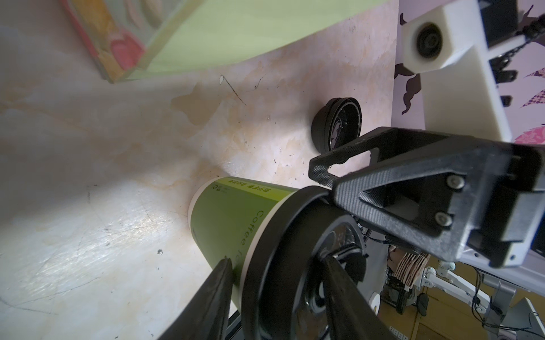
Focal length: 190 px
Determine the axial distance between the fingertips and the takeout coffee at (224, 220). In millimeters, please.
Answer: Roughly 31mm.
Give me the in-plane correction for aiming the gripper at the takeout coffee at (224, 220). In millimeters, please.
Answer: 31mm to the left and 3mm up, roughly.
